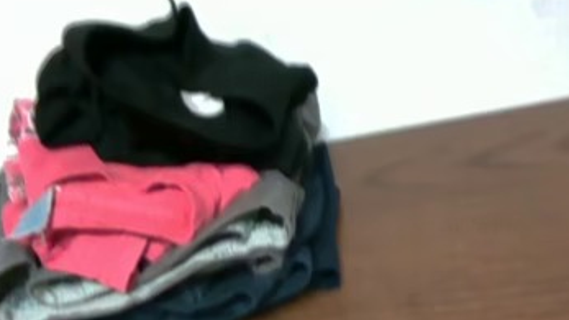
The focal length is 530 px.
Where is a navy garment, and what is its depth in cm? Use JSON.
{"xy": [222, 297], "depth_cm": 36.8}
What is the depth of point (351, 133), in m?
0.628
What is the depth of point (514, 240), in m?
0.441
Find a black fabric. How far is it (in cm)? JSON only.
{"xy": [117, 76], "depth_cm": 34.7}
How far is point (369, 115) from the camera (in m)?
0.618
